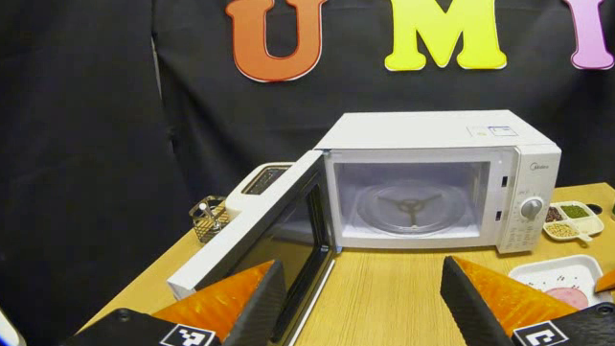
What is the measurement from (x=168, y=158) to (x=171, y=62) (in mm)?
356

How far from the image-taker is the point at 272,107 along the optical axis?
896mm

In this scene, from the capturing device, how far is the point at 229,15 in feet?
2.667

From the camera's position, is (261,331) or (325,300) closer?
(261,331)

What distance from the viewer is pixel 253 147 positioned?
3.125 feet

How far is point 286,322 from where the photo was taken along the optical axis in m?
0.406

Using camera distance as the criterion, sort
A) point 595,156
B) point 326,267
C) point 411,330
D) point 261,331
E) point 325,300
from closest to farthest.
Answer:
1. point 261,331
2. point 411,330
3. point 325,300
4. point 326,267
5. point 595,156

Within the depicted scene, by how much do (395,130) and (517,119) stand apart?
283mm

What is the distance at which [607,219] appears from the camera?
1.498 feet

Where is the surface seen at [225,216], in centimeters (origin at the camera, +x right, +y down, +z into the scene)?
(-18.1, 10.8, 64.9)

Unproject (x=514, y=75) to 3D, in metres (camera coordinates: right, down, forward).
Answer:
(0.582, -0.308, 0.680)

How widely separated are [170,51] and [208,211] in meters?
0.637

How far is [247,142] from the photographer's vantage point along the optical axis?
95.1 cm

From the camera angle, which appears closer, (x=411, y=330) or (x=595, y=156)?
(x=411, y=330)

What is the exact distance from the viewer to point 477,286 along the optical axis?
0.108 m

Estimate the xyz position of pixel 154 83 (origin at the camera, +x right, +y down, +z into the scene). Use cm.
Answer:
(-52.0, -30.6, 88.5)

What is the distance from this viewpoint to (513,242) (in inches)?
18.36

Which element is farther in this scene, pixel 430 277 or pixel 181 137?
pixel 181 137

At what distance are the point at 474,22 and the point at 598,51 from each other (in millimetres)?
430

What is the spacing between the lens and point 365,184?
72.3 centimetres

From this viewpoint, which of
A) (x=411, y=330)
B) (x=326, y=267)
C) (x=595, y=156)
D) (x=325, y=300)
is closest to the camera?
(x=411, y=330)

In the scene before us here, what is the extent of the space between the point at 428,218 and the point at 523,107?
49.5 cm

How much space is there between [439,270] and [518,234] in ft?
0.551
